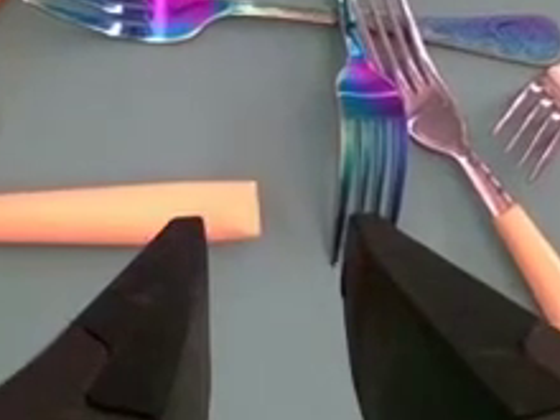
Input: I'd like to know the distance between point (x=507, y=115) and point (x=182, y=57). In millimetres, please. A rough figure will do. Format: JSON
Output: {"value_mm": 124}
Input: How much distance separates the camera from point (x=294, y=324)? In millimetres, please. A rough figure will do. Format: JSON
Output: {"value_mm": 274}
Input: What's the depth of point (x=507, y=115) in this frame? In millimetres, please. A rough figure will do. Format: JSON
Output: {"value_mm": 312}
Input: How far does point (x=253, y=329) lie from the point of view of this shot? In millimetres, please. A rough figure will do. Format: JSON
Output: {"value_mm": 269}
